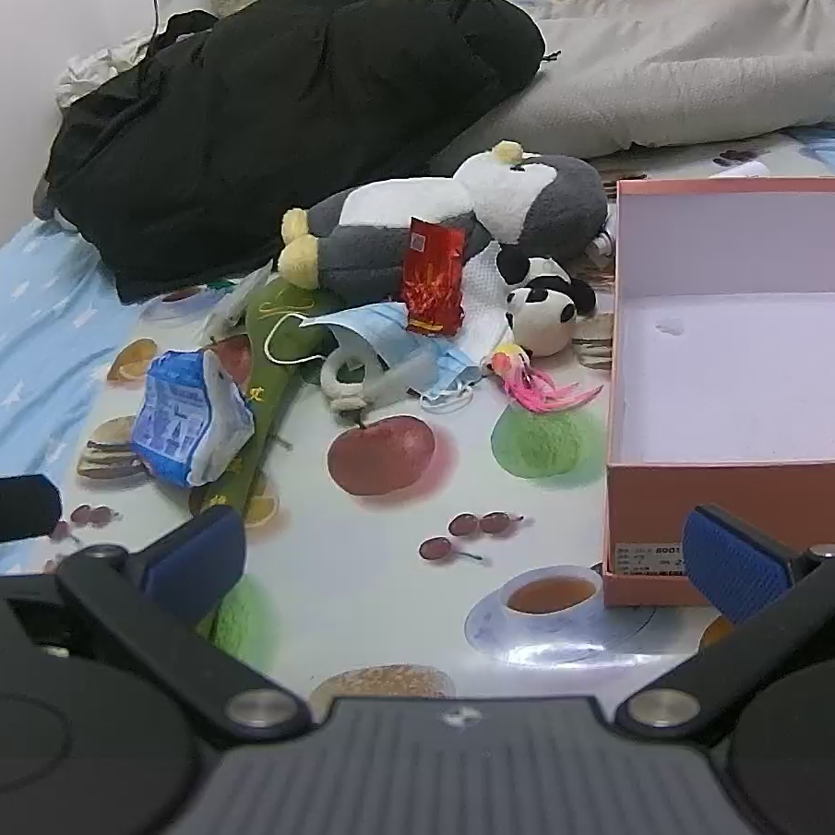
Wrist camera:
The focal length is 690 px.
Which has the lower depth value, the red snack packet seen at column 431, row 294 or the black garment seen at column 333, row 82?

The red snack packet

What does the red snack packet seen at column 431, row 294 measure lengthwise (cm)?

10.2 cm

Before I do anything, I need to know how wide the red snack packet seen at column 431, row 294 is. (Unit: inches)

2.1 in

